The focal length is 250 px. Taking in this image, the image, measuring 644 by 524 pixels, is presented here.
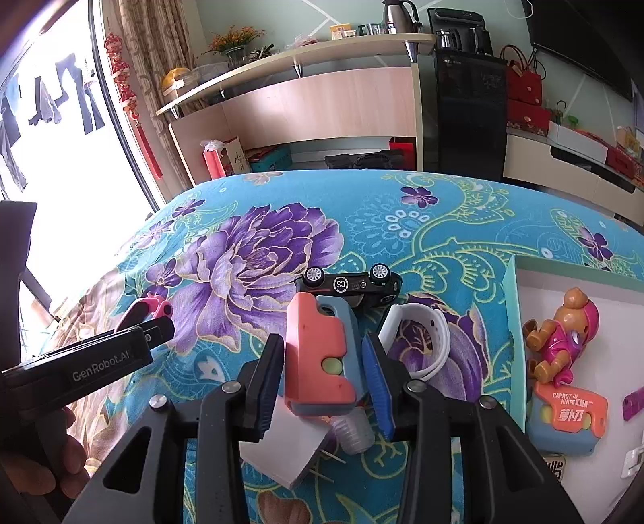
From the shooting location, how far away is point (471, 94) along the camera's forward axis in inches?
26.65

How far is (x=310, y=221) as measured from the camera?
0.865 feet

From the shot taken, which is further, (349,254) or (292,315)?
(349,254)

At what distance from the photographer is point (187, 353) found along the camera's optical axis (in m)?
0.171

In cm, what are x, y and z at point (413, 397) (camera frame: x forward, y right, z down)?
(6.9, 3.0, 3.9)

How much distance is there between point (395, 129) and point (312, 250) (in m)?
1.214

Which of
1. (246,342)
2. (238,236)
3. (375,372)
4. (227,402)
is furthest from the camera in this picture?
(238,236)

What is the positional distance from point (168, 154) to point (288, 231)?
4.517ft

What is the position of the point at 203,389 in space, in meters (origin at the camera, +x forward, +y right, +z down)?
(0.147, -0.083, 0.079)

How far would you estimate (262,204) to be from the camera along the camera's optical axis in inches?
12.50

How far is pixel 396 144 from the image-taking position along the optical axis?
116.3cm

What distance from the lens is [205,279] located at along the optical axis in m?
0.230

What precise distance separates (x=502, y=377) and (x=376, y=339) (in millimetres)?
98

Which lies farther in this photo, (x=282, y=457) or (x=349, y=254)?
(x=349, y=254)

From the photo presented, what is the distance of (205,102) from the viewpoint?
1204 mm

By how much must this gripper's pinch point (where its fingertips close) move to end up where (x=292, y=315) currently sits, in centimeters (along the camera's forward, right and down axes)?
(0.0, -1.6, -1.6)

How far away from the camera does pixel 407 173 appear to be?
0.300 meters

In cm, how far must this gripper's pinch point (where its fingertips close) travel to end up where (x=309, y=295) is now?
2.9

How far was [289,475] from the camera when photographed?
86 millimetres

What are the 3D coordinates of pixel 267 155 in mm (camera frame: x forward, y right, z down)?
(1384, -331, -760)

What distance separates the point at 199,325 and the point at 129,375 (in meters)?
0.089

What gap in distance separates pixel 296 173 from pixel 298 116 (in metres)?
1.126

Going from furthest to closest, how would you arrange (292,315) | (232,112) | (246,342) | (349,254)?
(232,112) → (349,254) → (246,342) → (292,315)

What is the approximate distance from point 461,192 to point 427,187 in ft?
0.140

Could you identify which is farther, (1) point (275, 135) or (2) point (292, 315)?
(1) point (275, 135)

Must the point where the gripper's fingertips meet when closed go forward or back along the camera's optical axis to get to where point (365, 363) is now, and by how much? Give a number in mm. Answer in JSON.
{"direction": "back", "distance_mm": 27}

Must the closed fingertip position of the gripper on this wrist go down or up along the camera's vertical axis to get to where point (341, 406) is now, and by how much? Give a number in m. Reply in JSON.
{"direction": "down", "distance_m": 0.017}
